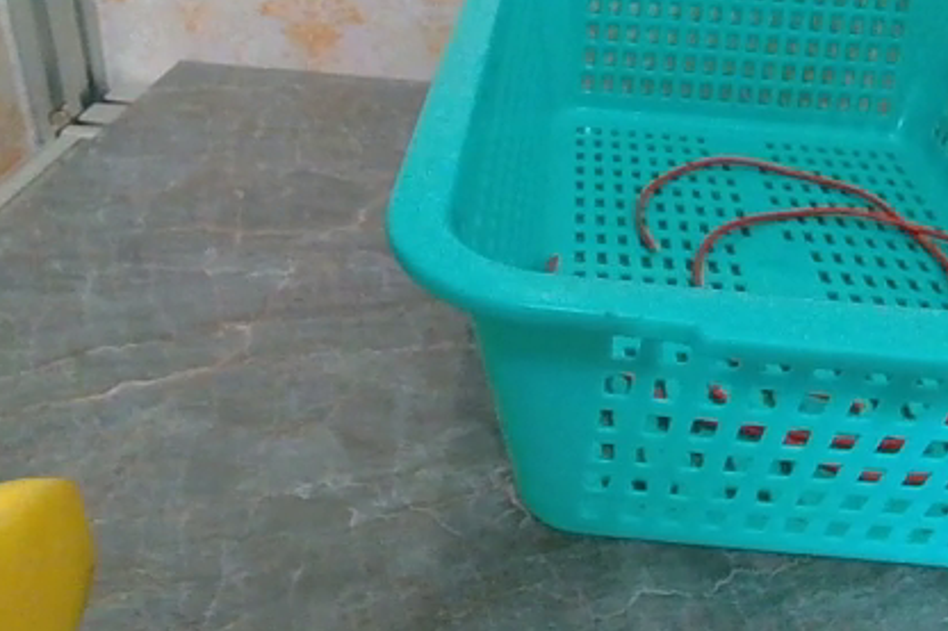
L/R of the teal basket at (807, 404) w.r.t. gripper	right
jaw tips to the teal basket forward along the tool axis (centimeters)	8.9
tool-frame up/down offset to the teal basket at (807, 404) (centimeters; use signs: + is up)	-5.6
